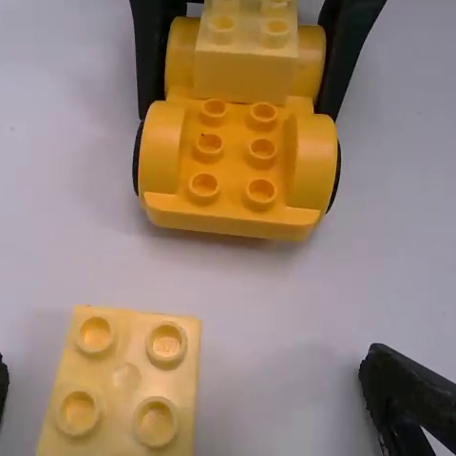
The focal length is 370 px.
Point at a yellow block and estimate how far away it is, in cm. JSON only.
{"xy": [124, 391], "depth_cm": 8.1}
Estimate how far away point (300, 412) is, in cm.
9.8
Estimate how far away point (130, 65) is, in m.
0.173
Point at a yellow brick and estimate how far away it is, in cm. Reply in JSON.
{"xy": [247, 45], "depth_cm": 11.4}
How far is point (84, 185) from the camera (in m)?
0.137
